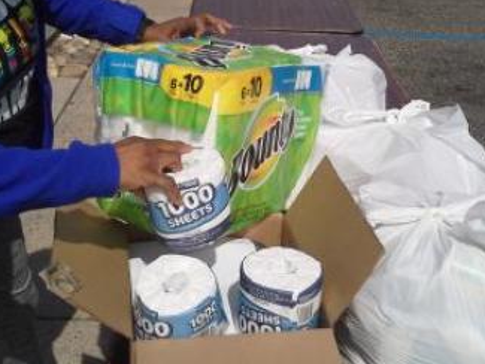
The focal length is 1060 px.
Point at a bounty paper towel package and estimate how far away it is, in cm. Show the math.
Location: (214, 114)
Edge pixels: (97, 87), (312, 140)
Apparent size = sqrt((312 - 97)^2 + (140 - 87)^2) = 221 px
Actual size ≈ 32.8 cm
Depth = focal length * actual size / apparent size = 1060 * 32.8 / 221 = 157.3 cm
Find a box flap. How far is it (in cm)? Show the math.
Location: (333, 237)
Edge pixels: (317, 167), (348, 305)
Apparent size = sqrt((348 - 317)^2 + (305 - 167)^2) = 141 px
Actual size ≈ 20.6 cm
Depth = focal length * actual size / apparent size = 1060 * 20.6 / 141 = 154.9 cm
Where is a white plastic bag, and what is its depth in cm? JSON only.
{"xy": [408, 154], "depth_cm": 169.6}
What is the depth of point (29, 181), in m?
1.221
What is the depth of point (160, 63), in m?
1.555
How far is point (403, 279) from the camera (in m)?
1.564
